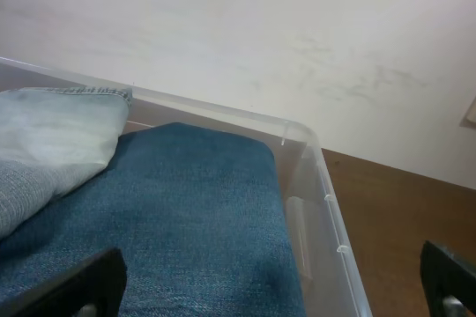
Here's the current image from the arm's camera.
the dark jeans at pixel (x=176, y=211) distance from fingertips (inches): 4.2
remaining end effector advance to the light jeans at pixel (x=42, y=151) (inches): 4.9
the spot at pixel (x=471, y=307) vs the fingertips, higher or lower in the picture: lower
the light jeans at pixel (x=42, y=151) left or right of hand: left
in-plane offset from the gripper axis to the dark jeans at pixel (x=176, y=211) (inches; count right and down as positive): -2.2, 1.5
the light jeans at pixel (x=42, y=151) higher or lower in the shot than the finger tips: higher
